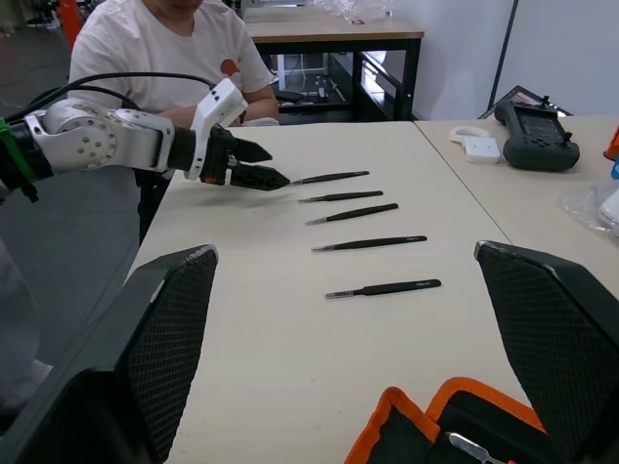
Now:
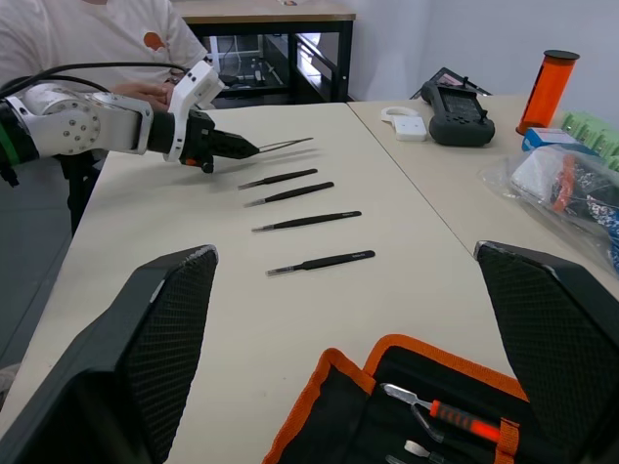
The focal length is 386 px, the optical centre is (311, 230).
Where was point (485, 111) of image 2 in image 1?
[569, 134]
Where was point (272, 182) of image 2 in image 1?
[334, 199]
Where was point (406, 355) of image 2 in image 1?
[476, 402]
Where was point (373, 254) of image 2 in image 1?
[438, 283]
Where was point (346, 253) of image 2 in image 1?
[410, 281]
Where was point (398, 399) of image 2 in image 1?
[466, 452]
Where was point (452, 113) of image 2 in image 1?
[530, 135]
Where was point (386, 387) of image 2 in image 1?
[452, 437]
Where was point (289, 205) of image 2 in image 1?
[351, 226]
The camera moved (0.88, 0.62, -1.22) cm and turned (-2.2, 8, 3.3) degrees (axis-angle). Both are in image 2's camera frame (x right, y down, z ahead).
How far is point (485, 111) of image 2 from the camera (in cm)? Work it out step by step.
Match in image 1: (569, 134)
Lens distortion: small
Corrected for the turn = (569, 134) rotated by (2.2, -8, -3.3) degrees = (494, 114)
Shift in x = 494 - 485 = 9 px, too small to triangulate
Estimated depth ≈ 59.6 cm
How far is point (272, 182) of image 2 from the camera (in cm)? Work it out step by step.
Match in image 1: (334, 199)
Lens distortion: small
Corrected for the turn = (334, 199) rotated by (2.2, -8, -3.3) degrees = (278, 184)
Shift in x = 278 - 272 = 6 px, too small to triangulate
Estimated depth ≈ 48.1 cm
